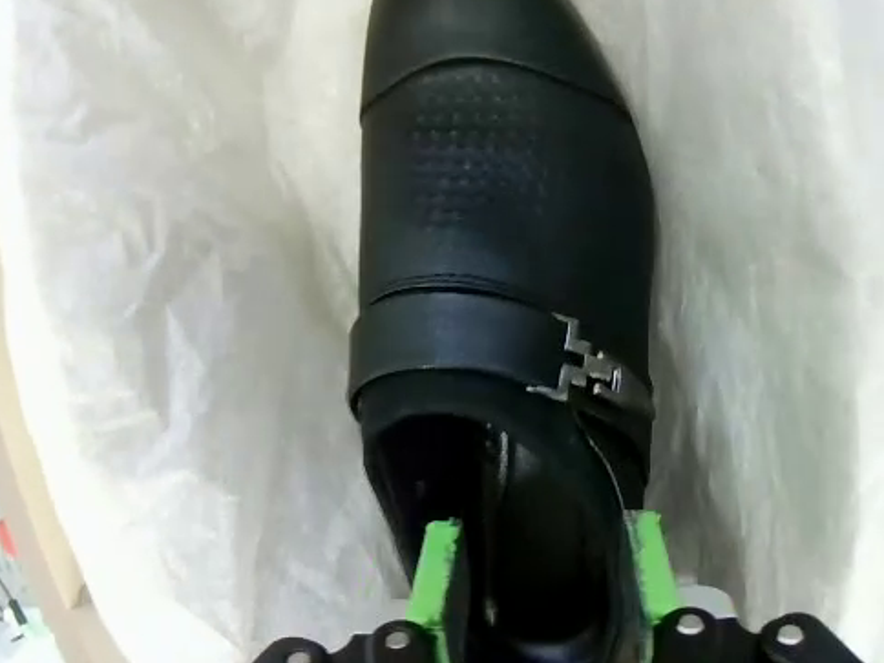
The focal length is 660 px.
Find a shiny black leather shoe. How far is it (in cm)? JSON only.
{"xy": [503, 388], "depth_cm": 14.5}
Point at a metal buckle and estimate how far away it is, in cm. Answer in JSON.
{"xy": [599, 375], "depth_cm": 15.8}
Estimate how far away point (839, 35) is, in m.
0.096
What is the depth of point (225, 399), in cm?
19.5
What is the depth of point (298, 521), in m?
0.209
